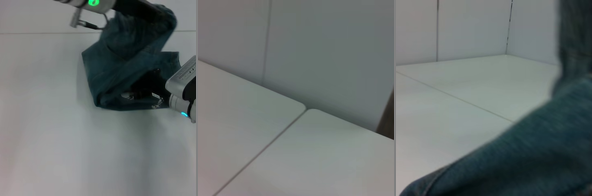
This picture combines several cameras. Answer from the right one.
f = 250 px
<question>How far is pixel 513,49 to pixel 552,54 in mm? Digits only.</question>
<answer>190</answer>
<question>Is it pixel 513,49 or pixel 402,184 that's farther from the camera?</question>
<answer>pixel 513,49</answer>
<question>For this image, determine the depth of pixel 429,130. (in mm) Digits only.</question>
<answer>391</answer>
<question>How far apart, point to point, are pixel 402,184 and pixel 503,40 in mm? Digits only.</question>
<answer>918</answer>
<question>Which has the larger distance to the camera, pixel 503,40 or pixel 448,10?</question>
<answer>pixel 503,40</answer>
<question>What distance separates pixel 534,58 from the camera in mm? Digits only.</question>
<answer>1060</answer>
<question>How much is the distance from pixel 429,130 to pixel 448,10 in mm? Digits only.</question>
<answer>582</answer>
